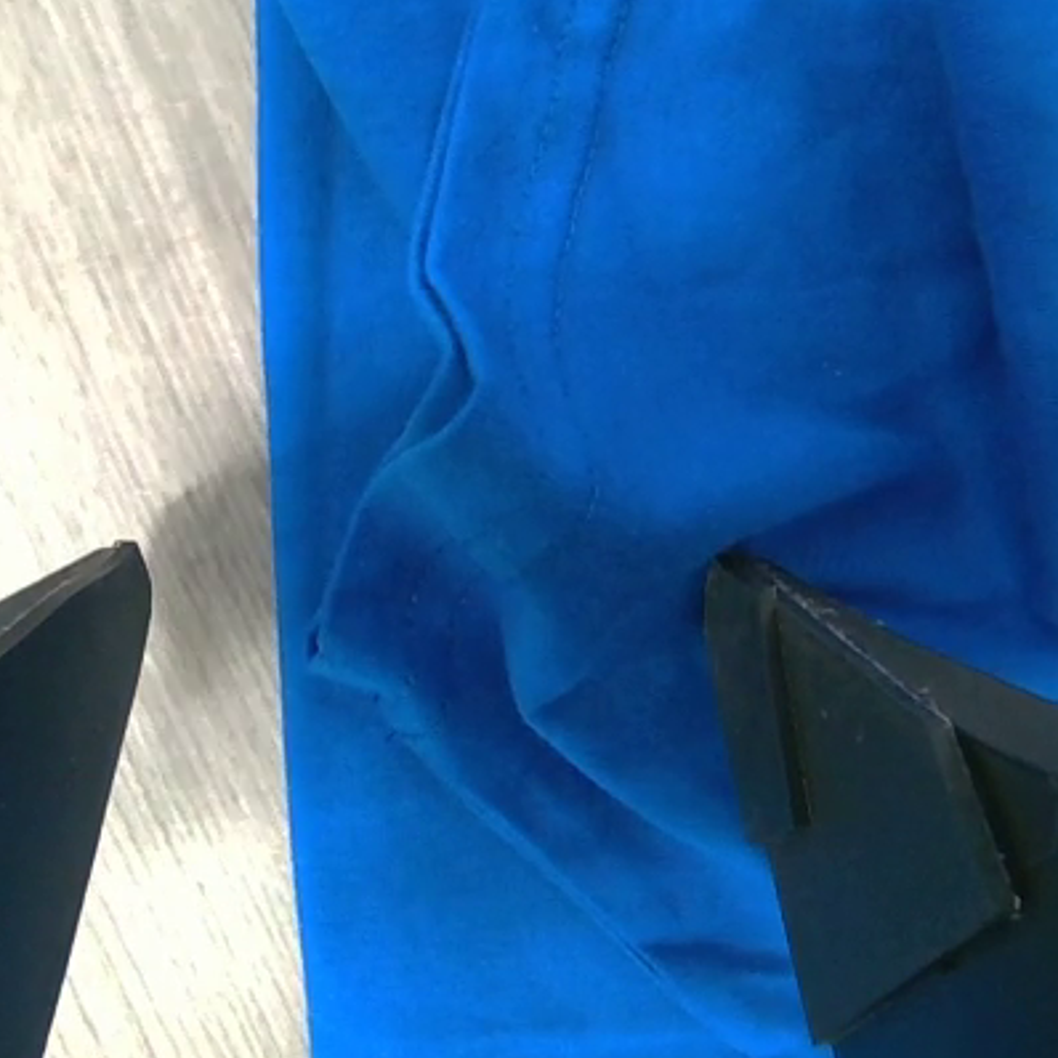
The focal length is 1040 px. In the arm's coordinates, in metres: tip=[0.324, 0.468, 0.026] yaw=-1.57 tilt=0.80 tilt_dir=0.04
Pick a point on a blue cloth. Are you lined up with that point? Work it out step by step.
Blue cloth: pixel (798, 192)
Spot straight below the gripper: (425, 584)
Gap right in the picture ≈ 0.049 m
Gap up in the picture ≈ 0.054 m
Picture right, in the arm's axes = (cos(yaw), sin(yaw)) = (cos(-1.57), sin(-1.57)) = (0.001, -1.000)
Picture up, in the arm's axes = (-sin(yaw), cos(yaw)) = (1.000, 0.001)
Move = gap right · picture right + gap up · picture up = 0.049 · (0.001, -1.000) + 0.054 · (1.000, 0.001) = (0.054, -0.049) m
Goal = tip + move = (0.324, 0.468) + (0.054, -0.049) = (0.378, 0.419) m
Distance to move = √(0.054² + (-0.049)²) = 0.073 m
Lined up (within 0.02 m)? 0.073 ≥ 0.02, so no
